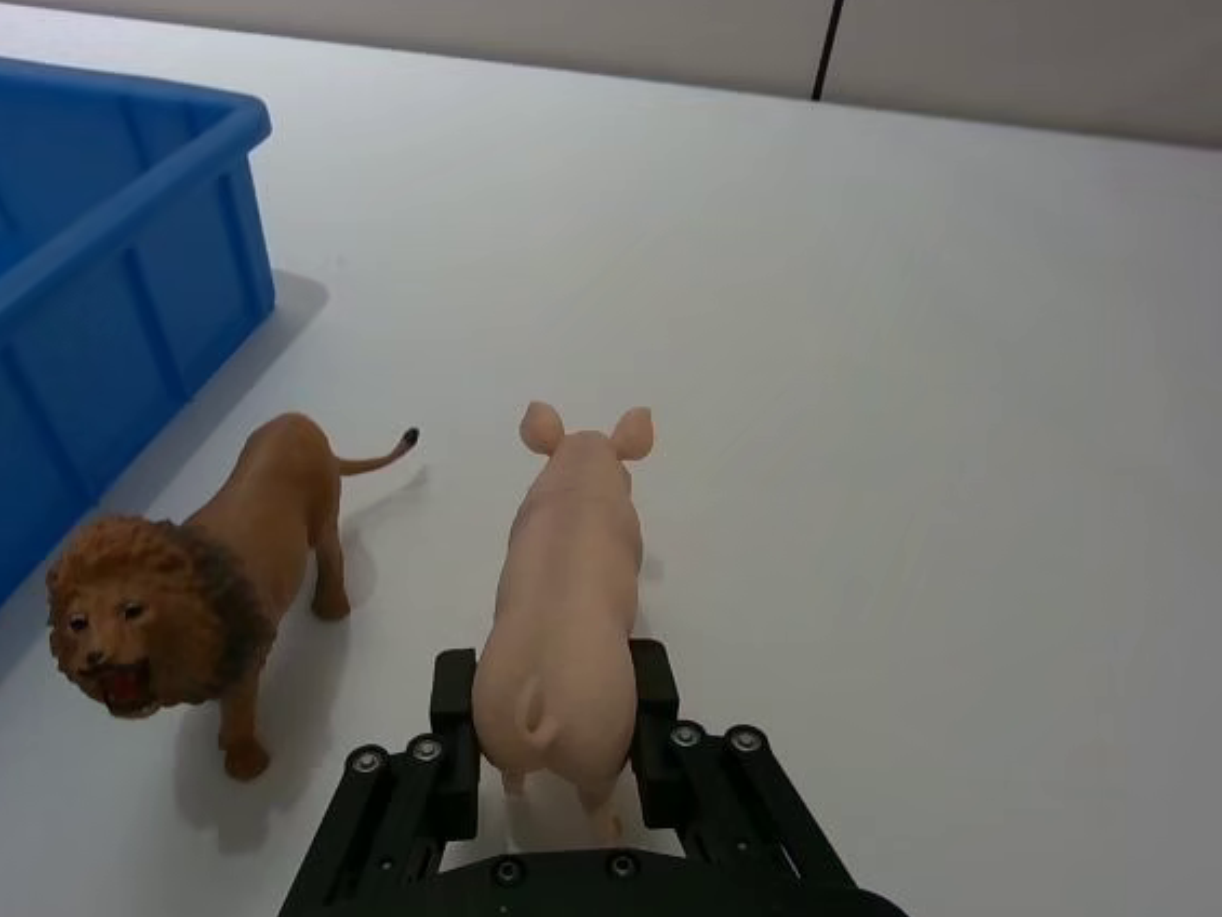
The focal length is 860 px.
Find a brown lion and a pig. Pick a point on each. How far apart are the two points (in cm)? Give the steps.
Brown lion: pixel (167, 608), depth: about 14.0 cm
Pig: pixel (556, 678), depth: about 15.1 cm
Gap in the image plane: about 6.6 cm
Depth gap = 15.1 - 14.0 = 1.1 cm
Straight-line distance = sqrt(gap in the image plane^2 + depth gap^2) = sqrt(6.6^2 + 1.1^2) = 6.7 cm
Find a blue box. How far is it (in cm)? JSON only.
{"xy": [57, 267], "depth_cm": 19.8}
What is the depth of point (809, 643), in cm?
20.5
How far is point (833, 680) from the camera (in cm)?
19.8
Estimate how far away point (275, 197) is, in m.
0.362
